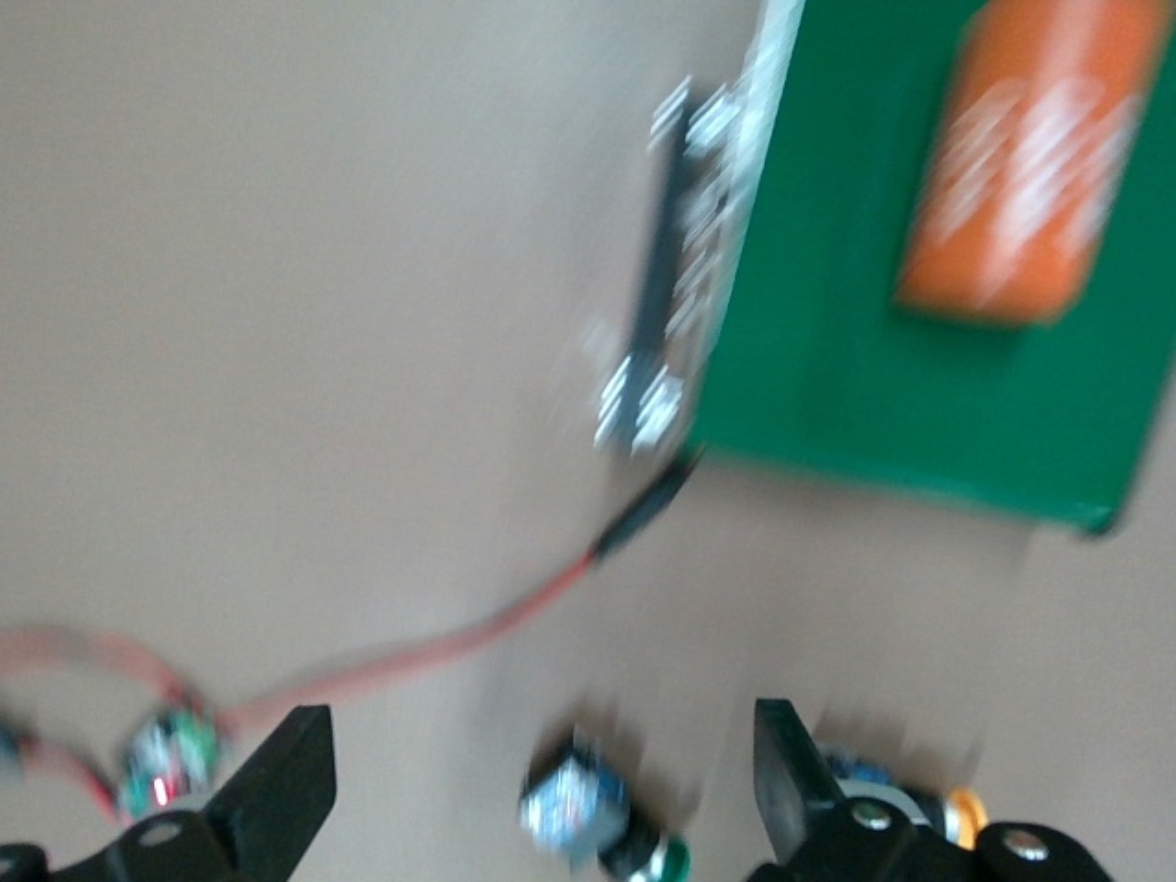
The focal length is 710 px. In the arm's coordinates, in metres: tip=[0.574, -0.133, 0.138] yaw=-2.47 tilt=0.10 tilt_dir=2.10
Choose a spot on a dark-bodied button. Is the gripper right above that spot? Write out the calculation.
Dark-bodied button: pixel (583, 820)
Spot straight below the gripper: (574, 529)
Gap right in the image ≈ 0.002 m
Gap up in the image ≈ -0.121 m
Image right, in the arm's axes = (cos(yaw), sin(yaw)) = (cos(-2.47), sin(-2.47)) = (-0.783, -0.622)
Image up, in the arm's axes = (-sin(yaw), cos(yaw)) = (0.622, -0.783)
Move = gap right · image right + gap up · image up = 0.002 · (-0.783, -0.622) + (-0.121) · (0.622, -0.783) = (-0.077, 0.093) m
Goal = tip + move = (0.574, -0.133) + (-0.077, 0.093) = (0.497, -0.040) m
Length of the move = √((-0.077)² + 0.093²) = 0.121 m
Lined up (within 0.02 m)? 0.121 ≥ 0.02, so no
